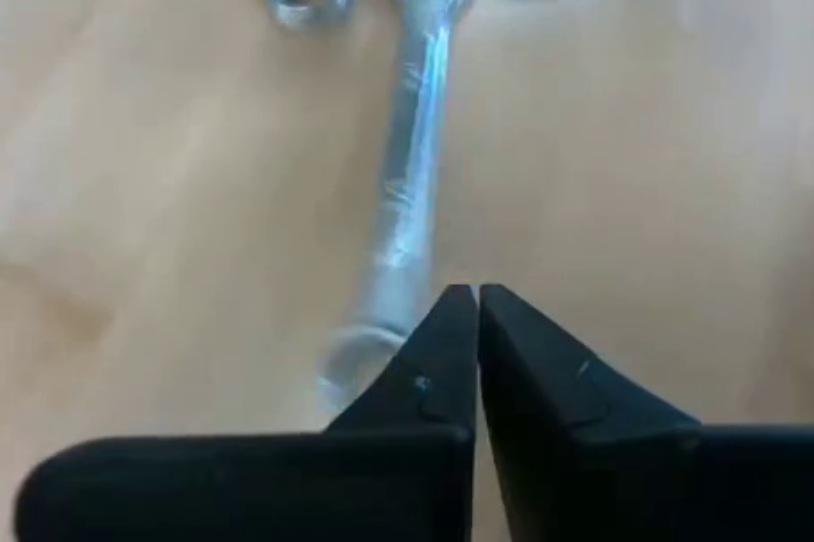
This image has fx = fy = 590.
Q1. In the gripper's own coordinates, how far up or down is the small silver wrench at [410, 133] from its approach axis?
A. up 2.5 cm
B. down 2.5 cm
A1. A

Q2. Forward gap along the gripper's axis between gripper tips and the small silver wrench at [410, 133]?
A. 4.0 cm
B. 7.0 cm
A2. A

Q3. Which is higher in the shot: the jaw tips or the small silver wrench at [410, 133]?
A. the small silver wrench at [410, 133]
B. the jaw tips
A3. A

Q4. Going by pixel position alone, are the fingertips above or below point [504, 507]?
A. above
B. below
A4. A

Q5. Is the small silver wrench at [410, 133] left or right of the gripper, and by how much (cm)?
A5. Left 1.8 cm

